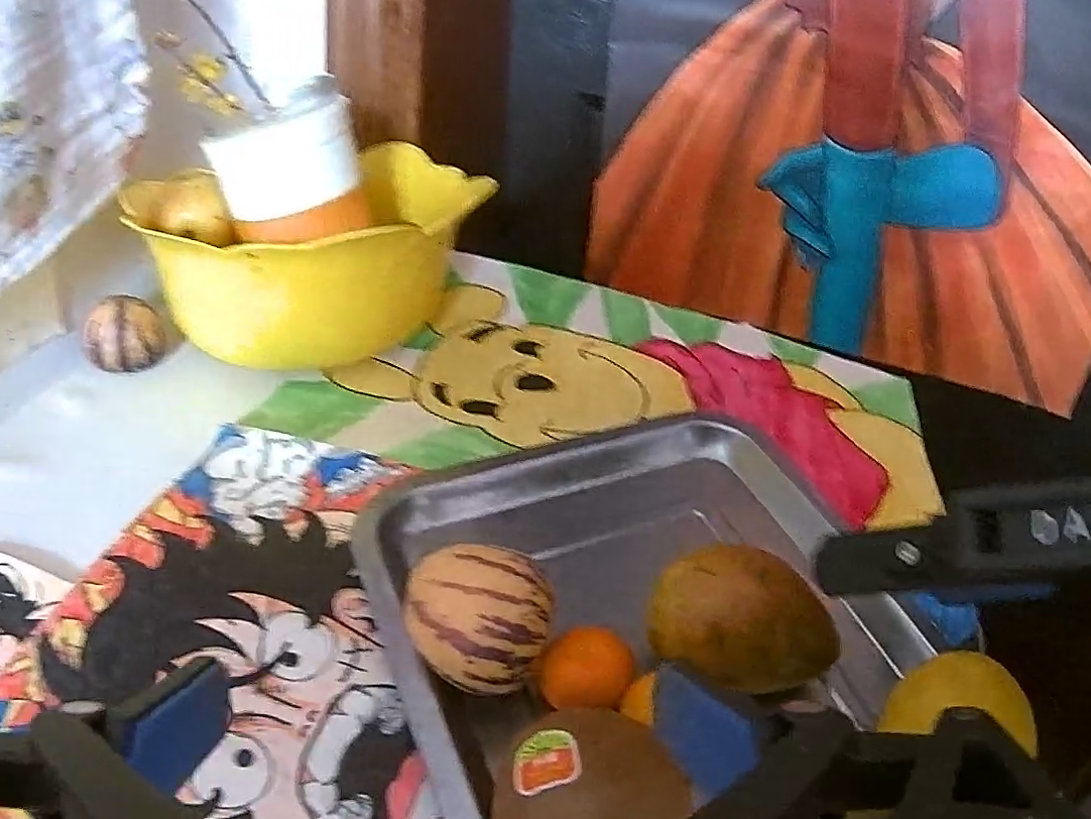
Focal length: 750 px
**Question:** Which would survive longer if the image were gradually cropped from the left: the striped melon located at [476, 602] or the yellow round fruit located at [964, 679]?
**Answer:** the yellow round fruit

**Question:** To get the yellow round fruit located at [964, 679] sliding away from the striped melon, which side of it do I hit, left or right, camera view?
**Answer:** left

